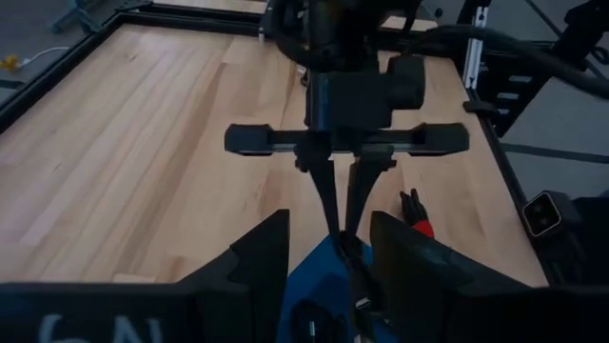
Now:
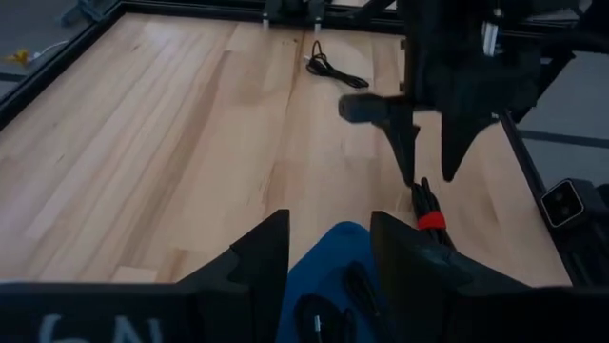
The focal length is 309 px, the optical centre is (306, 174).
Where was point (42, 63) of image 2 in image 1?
[41, 70]
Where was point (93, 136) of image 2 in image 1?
[91, 144]
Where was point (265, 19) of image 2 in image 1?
[261, 33]
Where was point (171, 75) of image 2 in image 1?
[169, 85]
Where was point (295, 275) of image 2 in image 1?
[292, 282]
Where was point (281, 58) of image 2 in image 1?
[276, 71]
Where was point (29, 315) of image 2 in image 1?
on the gripper
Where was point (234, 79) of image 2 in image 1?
[231, 90]
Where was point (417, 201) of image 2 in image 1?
[406, 211]
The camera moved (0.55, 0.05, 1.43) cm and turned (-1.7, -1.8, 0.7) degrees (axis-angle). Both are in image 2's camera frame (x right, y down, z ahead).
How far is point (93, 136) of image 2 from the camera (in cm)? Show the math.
In image 1: (91, 144)
Lens distortion: small
With the camera's turn undone = (91, 144) rotated by (1.7, 1.8, -0.7) degrees = (104, 138)
Parallax in x = 104 − 93 = 11 px
Pixels from centre = 104 − 306 = -202 px
Depth = (focal length × move right − pixels from centre × move ahead) ÷ parallax = (309 × 0.55 − (-202) × 1.43) ÷ 11 = (169.95 − (-288.86)) ÷ 11 = 458.81 ÷ 11 = 41.7 cm
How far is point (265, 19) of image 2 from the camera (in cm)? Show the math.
In image 1: (261, 33)
Lens distortion: small
With the camera's turn undone = (261, 33) rotated by (1.7, 1.8, -0.7) degrees = (269, 23)
Parallax in x = 269 − 265 = 4 px, too small to triangulate
Depth by eye ≈ 63.1 cm
